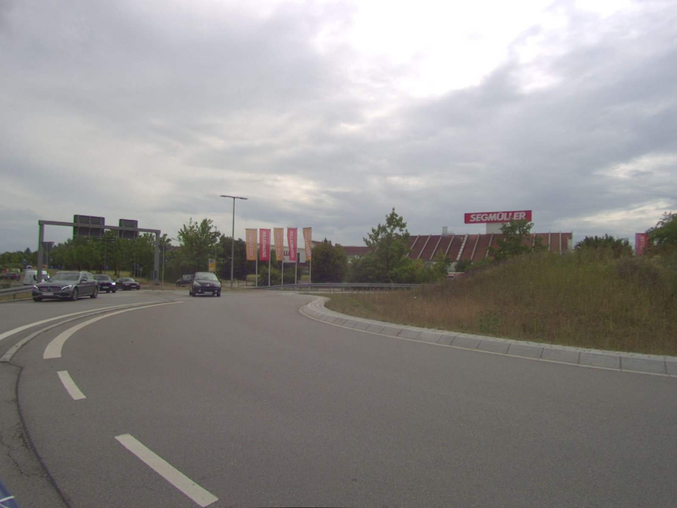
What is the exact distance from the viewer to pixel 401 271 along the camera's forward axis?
48456 millimetres

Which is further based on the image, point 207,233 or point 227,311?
point 207,233

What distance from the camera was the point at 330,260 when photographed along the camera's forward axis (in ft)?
258

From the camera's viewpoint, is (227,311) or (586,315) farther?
(227,311)

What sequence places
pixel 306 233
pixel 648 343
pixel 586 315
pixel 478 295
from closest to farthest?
pixel 648 343, pixel 586 315, pixel 478 295, pixel 306 233

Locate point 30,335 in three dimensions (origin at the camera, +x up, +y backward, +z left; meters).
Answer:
(-1.80, -9.12, 7.02)

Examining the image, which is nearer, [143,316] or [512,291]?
[143,316]

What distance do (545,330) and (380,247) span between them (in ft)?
129

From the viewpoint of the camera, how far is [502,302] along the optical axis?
14.6 metres

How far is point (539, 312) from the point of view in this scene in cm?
1280

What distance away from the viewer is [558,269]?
57.2 feet

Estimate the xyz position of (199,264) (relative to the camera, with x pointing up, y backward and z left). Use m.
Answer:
(-1.61, -64.49, 21.81)

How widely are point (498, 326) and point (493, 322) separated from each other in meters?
1.69

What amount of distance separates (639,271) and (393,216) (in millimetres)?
36868

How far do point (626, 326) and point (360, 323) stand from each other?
20.6ft

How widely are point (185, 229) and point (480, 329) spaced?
195 feet

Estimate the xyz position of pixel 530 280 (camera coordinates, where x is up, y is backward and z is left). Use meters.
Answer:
(-0.97, -16.35, -7.12)

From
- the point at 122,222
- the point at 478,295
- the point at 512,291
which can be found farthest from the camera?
the point at 122,222

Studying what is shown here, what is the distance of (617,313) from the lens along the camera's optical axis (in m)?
11.2

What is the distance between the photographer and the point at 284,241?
5416cm

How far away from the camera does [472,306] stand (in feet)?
49.6

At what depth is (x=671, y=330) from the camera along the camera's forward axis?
33.3 feet

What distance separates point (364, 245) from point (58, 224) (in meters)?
33.1
